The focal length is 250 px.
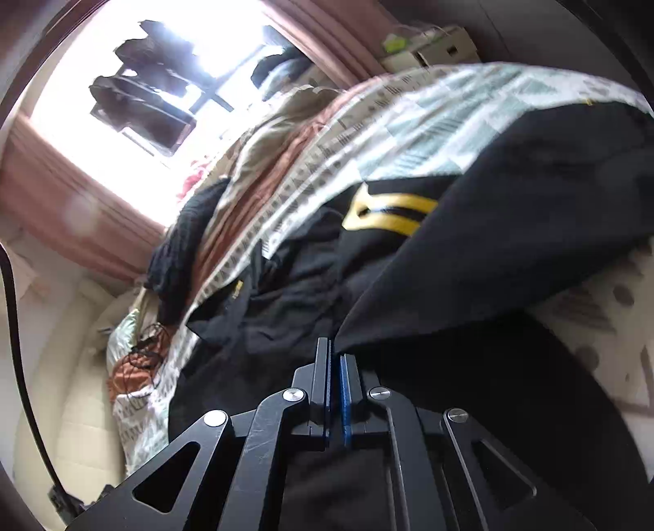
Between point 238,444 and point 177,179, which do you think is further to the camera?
point 177,179

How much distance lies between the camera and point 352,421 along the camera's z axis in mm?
70

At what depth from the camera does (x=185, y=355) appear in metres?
0.544

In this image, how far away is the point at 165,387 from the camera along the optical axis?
57.3 centimetres

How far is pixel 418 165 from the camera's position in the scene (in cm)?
28.7

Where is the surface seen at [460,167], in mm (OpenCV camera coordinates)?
(148, -127, 236)

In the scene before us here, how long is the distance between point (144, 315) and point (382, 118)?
1173mm

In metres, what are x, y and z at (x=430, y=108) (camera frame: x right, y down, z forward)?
(0.174, -0.295, 0.333)

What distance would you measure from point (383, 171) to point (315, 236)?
138mm

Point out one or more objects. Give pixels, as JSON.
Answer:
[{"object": "black jacket", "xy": [491, 245]}]

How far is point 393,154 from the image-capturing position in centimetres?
34.0

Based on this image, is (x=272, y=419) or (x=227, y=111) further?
(x=227, y=111)

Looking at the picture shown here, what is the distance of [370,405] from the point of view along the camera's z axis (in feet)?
0.248

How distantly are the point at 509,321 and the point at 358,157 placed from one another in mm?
368

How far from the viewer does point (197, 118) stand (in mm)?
1437

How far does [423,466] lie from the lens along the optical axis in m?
0.045

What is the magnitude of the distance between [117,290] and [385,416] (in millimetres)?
1887

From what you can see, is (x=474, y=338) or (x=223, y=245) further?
(x=223, y=245)
